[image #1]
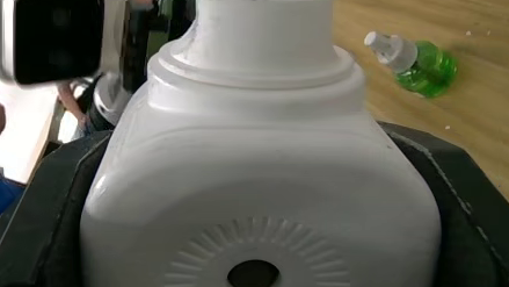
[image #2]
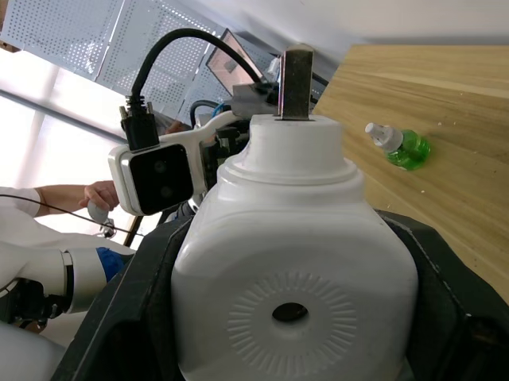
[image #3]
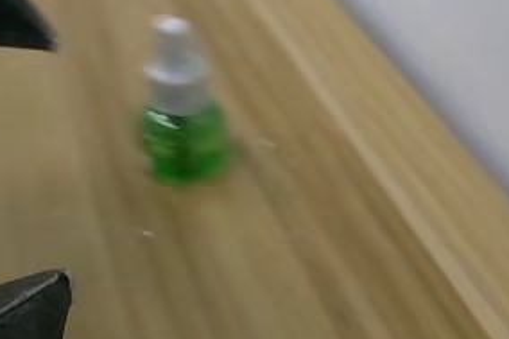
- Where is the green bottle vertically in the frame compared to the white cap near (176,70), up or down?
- Down
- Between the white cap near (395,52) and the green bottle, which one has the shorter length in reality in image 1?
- The white cap
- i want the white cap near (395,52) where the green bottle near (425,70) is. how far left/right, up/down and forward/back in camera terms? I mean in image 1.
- 2.5 cm right, 1.4 cm down, 0.1 cm forward
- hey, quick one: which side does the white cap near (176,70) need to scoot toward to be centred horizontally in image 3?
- Right
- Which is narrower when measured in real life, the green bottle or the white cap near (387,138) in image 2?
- The white cap
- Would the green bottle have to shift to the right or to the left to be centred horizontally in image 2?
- Left
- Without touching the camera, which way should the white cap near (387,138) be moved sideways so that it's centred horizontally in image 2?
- Left
